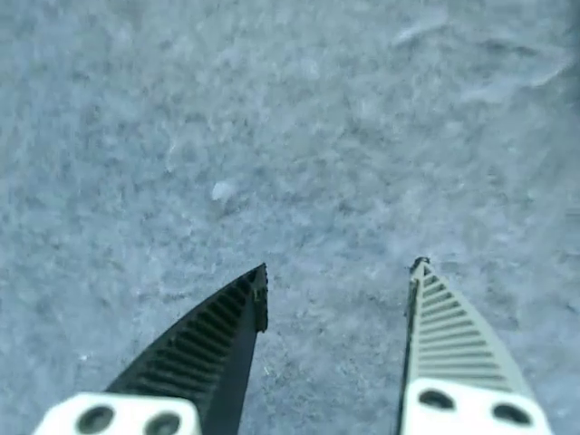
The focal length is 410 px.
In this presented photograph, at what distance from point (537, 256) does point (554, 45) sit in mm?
66

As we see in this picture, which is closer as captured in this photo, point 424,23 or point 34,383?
point 424,23

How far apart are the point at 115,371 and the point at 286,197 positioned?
0.095 meters

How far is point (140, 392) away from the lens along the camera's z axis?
78 millimetres

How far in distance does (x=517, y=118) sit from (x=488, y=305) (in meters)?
0.061

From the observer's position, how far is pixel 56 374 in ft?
0.532

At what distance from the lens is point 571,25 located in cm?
12.6

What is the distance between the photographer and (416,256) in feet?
0.453

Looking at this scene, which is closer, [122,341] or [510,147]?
[510,147]

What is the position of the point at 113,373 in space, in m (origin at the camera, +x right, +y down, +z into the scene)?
(-0.068, 0.059, 0.158)

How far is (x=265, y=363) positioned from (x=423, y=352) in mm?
76

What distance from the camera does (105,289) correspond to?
0.156 meters

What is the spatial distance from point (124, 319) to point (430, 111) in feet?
0.436

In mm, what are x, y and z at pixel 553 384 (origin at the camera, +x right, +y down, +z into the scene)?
(86, 54, 134)

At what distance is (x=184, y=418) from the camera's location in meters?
0.071

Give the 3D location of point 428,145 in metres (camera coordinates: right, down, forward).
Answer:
(0.045, -0.024, 0.135)

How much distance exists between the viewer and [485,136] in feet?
0.434

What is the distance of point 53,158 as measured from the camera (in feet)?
0.509

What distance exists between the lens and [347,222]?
0.141m

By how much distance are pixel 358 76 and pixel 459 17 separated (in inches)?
1.42

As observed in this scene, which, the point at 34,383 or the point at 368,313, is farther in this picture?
the point at 34,383
